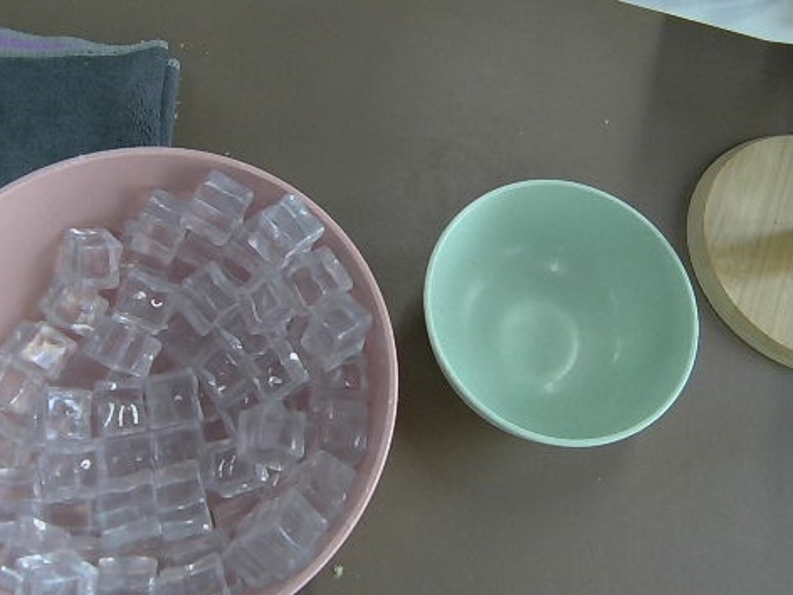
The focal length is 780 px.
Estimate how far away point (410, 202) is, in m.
0.45
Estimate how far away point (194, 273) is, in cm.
35.0
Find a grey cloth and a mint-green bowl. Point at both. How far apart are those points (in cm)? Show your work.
Grey cloth: at (24, 101), depth: about 42.8 cm
Mint-green bowl: at (558, 300), depth: about 41.9 cm
Difference across the image: about 31.2 cm
Depth difference = 42.8 - 41.9 = 0.9 cm
Distance = sqrt(difference across the image^2 + depth difference^2) = sqrt(31.2^2 + 0.9^2) = 31.2 cm
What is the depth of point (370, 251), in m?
0.43
